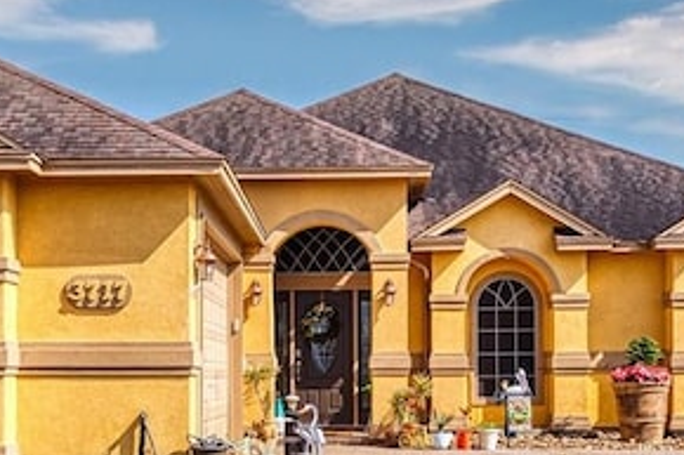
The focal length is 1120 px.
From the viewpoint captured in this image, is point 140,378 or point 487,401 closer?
point 140,378

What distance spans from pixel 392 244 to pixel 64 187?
745 centimetres

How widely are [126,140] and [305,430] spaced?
131 inches

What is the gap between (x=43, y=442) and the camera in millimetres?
10569

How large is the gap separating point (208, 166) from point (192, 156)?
7.1 inches

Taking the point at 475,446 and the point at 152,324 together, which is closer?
the point at 152,324

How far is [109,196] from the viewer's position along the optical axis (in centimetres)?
1083

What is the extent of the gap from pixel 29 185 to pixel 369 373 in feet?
26.7

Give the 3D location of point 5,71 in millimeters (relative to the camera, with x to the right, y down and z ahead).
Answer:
(-3912, -1831, 12918)

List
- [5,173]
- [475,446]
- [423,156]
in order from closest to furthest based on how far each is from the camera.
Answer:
[5,173] → [475,446] → [423,156]

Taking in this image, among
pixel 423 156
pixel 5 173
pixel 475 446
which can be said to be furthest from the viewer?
pixel 423 156

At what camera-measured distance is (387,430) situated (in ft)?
54.7

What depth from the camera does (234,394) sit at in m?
15.5

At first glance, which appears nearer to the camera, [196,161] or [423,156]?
[196,161]

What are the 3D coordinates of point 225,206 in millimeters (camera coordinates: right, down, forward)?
(-1338, -246, 12880)

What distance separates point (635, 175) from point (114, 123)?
38.0ft

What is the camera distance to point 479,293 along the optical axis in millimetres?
18049

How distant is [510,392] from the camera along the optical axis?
56.4 feet

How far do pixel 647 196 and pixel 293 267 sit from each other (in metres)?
6.18

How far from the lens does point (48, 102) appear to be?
11916 millimetres

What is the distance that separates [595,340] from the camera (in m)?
18.1

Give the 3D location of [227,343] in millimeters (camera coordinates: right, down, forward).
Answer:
(-1558, 1576, 15248)

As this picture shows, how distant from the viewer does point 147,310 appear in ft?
35.5
